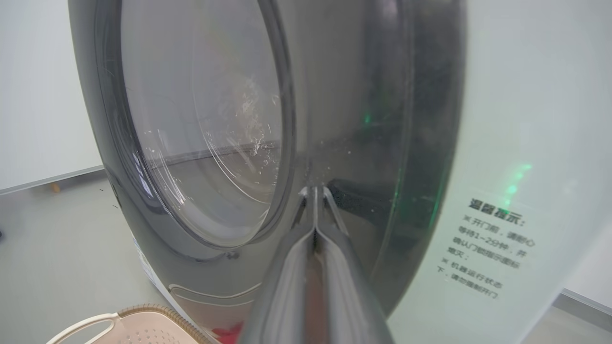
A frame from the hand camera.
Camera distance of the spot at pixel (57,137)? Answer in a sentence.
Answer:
The spot at pixel (57,137) appears at a camera distance of 78.4 centimeters.
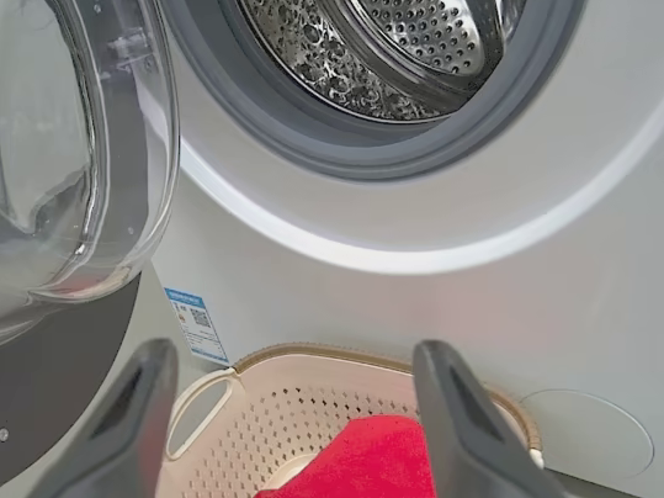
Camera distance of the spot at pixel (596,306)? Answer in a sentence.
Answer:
The spot at pixel (596,306) appears at a camera distance of 44.5 centimeters.
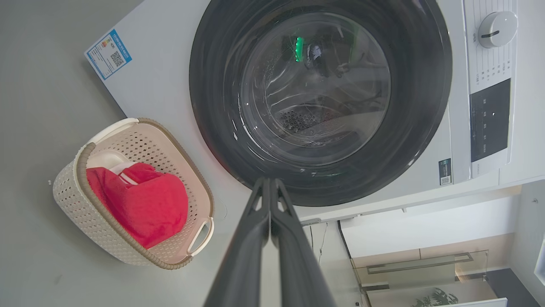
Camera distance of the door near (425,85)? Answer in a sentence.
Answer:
The door near (425,85) appears at a camera distance of 35.3 centimeters.
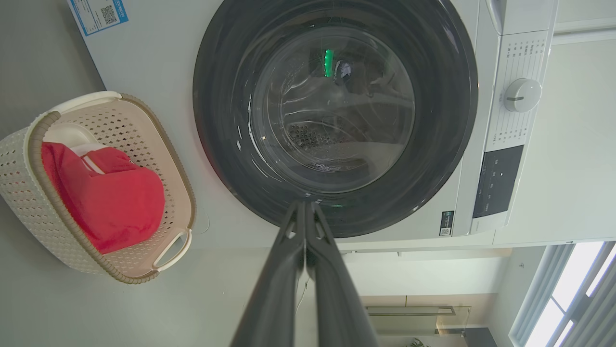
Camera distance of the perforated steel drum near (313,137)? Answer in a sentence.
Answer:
The perforated steel drum near (313,137) appears at a camera distance of 47.6 centimeters.
